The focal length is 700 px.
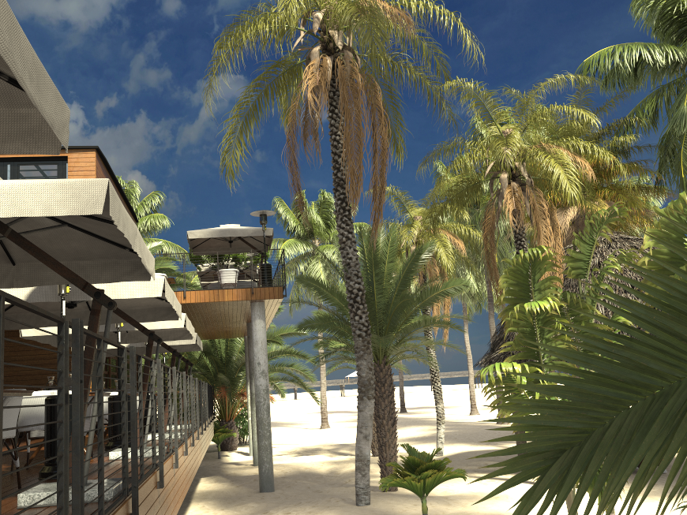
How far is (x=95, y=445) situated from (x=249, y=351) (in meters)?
12.7

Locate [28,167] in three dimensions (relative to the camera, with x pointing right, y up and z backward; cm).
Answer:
(-801, 229, -1765)

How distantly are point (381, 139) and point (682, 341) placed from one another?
14110 mm

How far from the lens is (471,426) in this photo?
39.0 metres

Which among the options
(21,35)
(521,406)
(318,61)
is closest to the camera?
(521,406)

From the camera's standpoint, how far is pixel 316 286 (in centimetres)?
1741

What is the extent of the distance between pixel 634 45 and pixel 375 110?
12.0 m

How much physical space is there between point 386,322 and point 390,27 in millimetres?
6855

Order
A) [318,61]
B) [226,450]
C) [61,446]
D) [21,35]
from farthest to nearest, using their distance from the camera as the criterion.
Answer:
[226,450] → [318,61] → [61,446] → [21,35]

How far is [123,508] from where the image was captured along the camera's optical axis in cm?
434

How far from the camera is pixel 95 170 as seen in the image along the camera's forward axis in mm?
17710

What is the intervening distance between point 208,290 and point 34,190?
46.2 ft

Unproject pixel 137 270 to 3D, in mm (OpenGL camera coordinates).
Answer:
(-1839, -113, -6217)

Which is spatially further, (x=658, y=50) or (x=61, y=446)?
(x=658, y=50)

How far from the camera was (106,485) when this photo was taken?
15.1 ft

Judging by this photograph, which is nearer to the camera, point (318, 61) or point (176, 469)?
point (176, 469)

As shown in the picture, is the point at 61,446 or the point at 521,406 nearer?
the point at 521,406

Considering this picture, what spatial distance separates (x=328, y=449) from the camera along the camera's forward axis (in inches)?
1098

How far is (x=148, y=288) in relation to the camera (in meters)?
7.17

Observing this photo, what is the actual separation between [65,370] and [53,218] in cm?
278

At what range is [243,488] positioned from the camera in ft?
59.8

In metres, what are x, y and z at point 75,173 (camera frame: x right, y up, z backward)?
(-6.80, 2.14, -17.60)

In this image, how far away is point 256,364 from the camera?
712 inches
